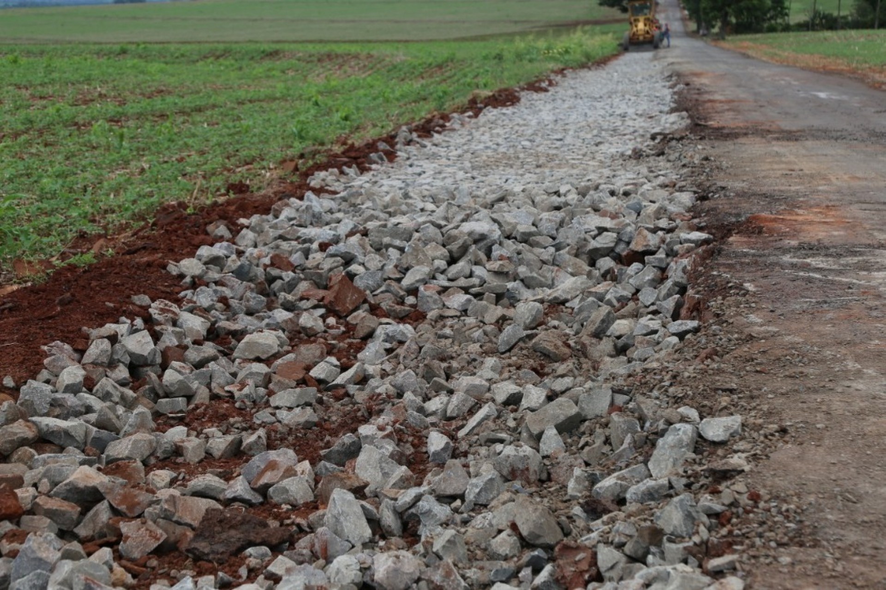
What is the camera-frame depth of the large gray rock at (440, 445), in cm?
450.8
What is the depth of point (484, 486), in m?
3.92
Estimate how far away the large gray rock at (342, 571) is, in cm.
337.5
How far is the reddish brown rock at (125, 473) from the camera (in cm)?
433.2
